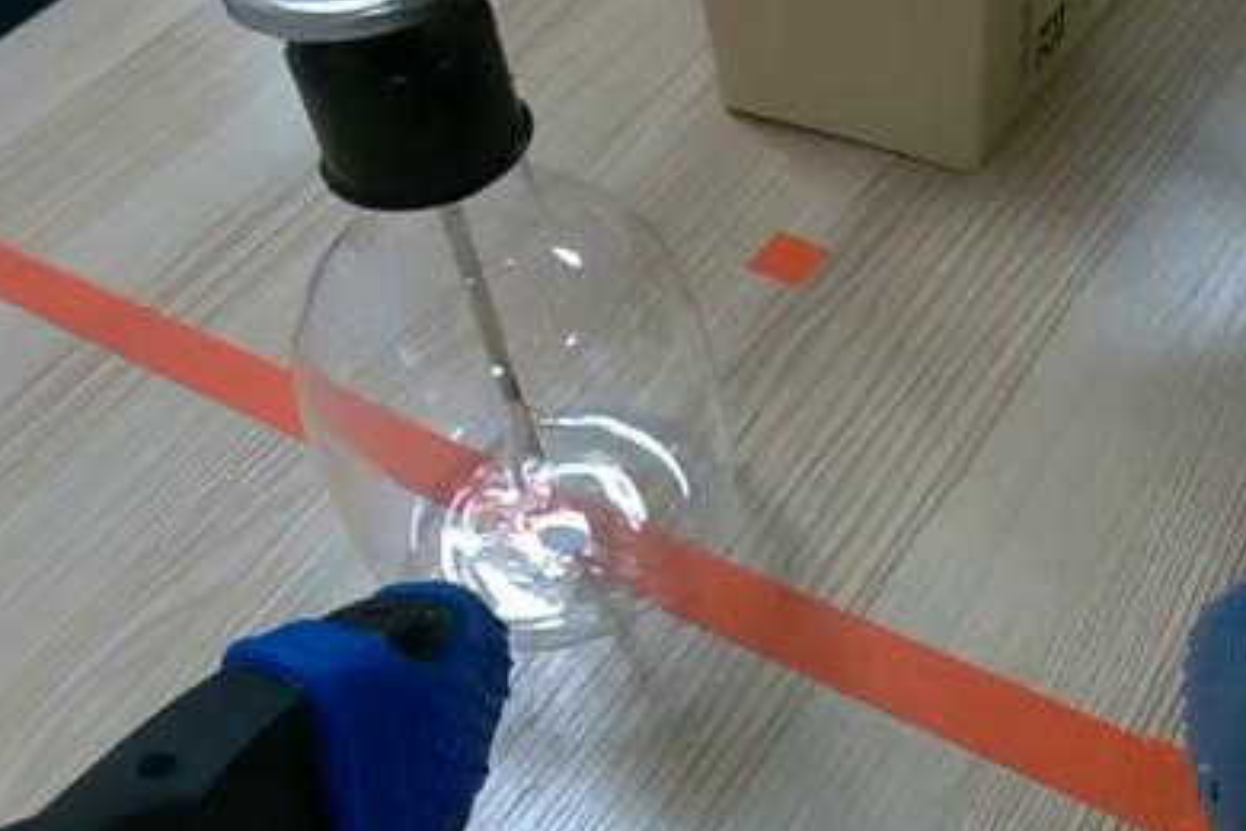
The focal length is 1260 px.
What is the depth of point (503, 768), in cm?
28.6
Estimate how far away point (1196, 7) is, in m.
0.424
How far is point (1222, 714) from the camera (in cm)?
12.1
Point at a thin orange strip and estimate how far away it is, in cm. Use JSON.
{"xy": [1132, 775], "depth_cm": 26.4}
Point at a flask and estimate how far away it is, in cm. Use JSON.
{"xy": [499, 349], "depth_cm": 24.8}
